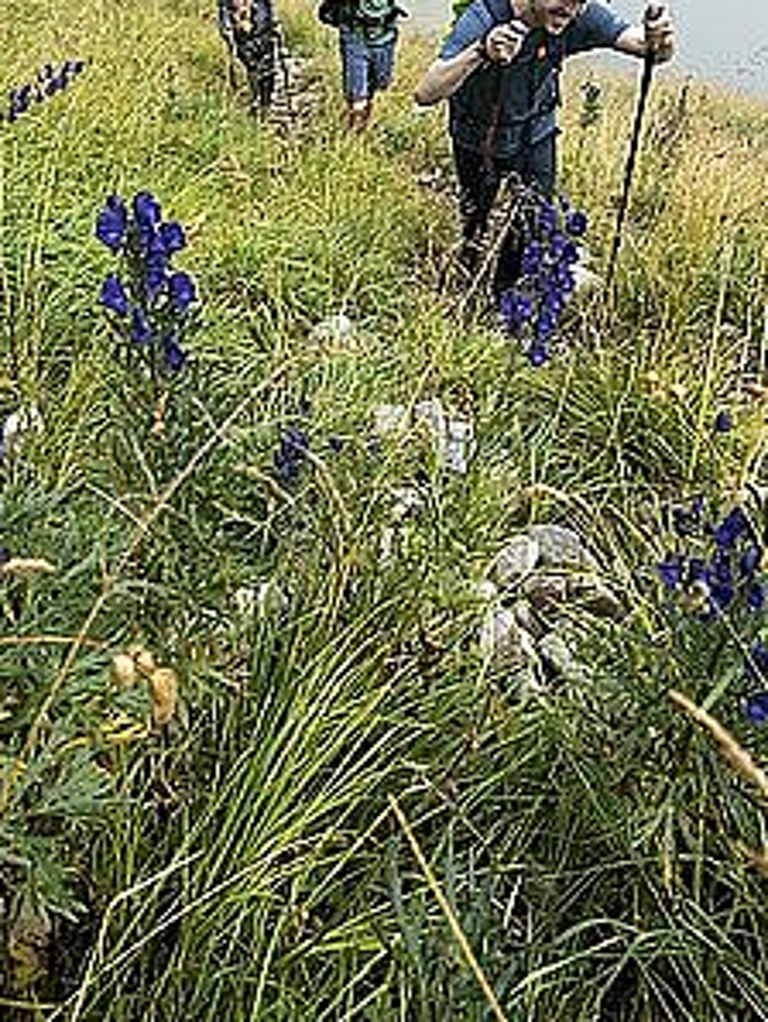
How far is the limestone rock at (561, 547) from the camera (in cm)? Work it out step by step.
Endpoints: (537, 560), (593, 560)
Actual span ≈ 15.1 cm
Apparent span = 593 − 537 = 56 px
Focal length ≈ 1210 px
Depth = focal length × actual span / apparent span = 1210 × 15.1 / 56 = 326.3 cm
